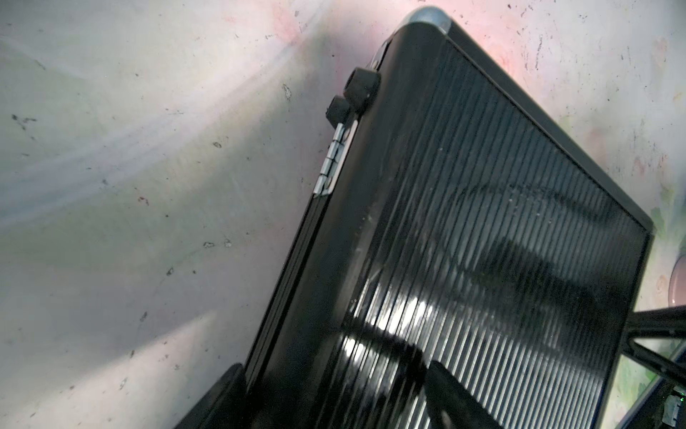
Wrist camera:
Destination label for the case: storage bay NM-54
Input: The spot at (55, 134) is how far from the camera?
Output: Roughly 9.8 centimeters
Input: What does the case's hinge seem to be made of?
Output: It seems to be made of shiny metal.
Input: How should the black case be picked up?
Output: Make sure it is shut, then grip it firmly and lift it slowly so it doesn't slip or swing open.
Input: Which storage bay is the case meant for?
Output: Bay NM-54
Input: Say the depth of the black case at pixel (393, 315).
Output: Roughly 8.7 centimeters
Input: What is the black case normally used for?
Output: It is normally used for storing and carrying things.
